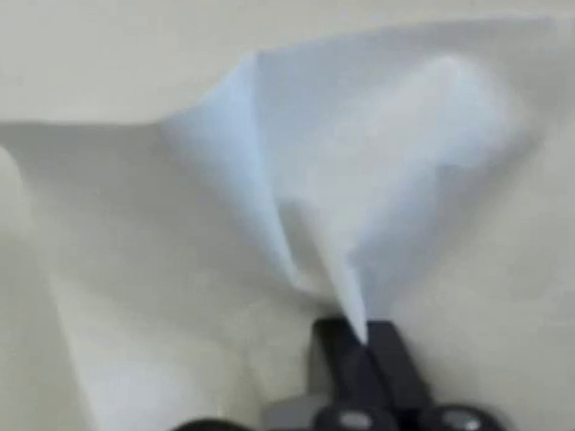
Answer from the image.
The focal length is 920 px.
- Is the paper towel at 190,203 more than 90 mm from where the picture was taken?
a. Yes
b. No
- a
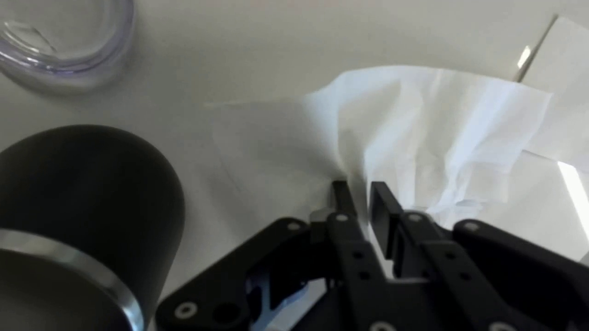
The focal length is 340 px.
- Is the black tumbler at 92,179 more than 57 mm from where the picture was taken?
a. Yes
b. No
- a
